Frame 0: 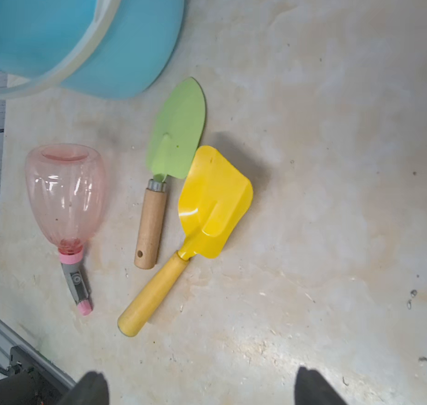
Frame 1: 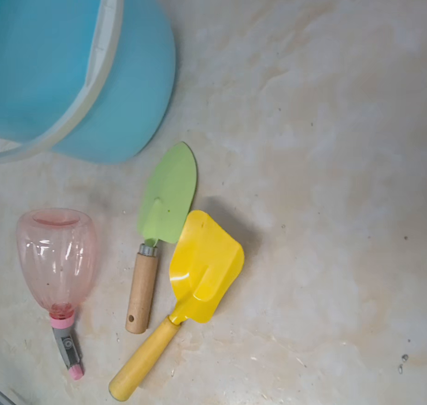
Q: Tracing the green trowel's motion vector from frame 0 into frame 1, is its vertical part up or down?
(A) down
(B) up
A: A
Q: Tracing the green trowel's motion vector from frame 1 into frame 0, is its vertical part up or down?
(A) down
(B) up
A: B
